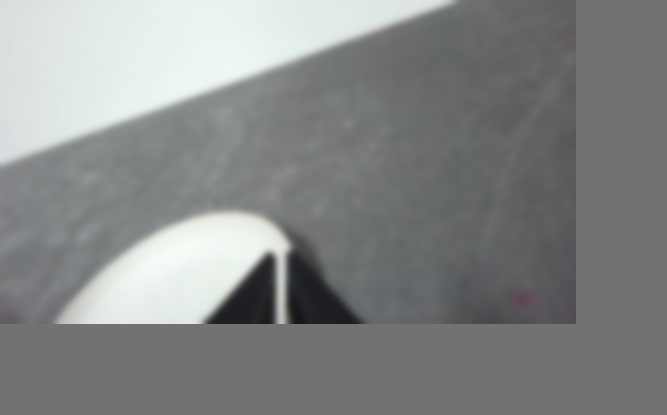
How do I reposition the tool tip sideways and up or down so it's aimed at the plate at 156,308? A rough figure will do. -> left 0.09 metres, down 0.15 metres
